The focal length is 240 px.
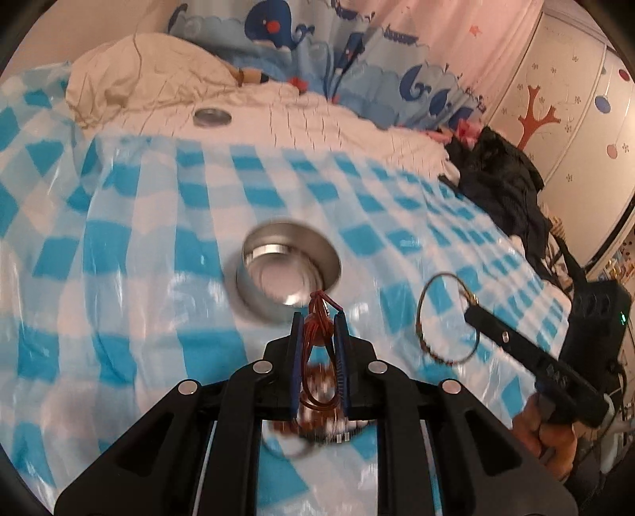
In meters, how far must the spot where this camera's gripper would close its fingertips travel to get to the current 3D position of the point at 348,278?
0.162

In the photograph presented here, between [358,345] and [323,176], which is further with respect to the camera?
[323,176]

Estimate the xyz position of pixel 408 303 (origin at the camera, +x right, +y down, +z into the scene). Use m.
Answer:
(0.113, 0.055, 0.280)

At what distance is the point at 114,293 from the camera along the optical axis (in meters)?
0.154

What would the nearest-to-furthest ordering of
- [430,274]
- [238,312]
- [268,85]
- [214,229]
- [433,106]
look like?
[238,312]
[214,229]
[430,274]
[268,85]
[433,106]

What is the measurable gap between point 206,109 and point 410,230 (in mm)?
578

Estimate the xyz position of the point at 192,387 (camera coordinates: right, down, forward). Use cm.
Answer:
(-4.0, 4.3, 6.5)

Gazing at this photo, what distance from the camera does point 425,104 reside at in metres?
0.965

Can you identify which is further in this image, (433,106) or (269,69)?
(433,106)

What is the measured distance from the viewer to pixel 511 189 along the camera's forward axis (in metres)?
0.672

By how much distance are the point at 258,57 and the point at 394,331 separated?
3.375 ft

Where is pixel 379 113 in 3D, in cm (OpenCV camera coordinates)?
(26.8, -61.0, 87.5)

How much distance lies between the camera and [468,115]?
3.602 feet

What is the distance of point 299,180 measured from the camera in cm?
41.0

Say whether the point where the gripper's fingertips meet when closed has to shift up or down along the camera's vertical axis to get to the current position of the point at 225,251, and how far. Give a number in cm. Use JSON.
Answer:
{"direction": "up", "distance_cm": 4.2}

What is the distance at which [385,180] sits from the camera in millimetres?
544

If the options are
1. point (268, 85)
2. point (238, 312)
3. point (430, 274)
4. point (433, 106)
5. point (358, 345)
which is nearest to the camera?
point (358, 345)

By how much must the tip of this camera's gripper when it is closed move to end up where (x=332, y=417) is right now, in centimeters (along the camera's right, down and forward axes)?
(1.4, 9.6, 3.9)

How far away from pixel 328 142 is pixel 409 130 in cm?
59.7

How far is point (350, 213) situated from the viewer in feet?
1.211

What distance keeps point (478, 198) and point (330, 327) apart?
88.9 cm

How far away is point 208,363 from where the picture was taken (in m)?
0.174

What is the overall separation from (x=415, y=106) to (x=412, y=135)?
200 millimetres

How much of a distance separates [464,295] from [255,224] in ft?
1.137

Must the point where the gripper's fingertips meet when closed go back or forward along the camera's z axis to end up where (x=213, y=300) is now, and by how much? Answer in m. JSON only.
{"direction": "forward", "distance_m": 0.079}

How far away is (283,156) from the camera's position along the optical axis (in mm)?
461

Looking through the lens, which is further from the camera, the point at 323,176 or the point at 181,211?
the point at 323,176
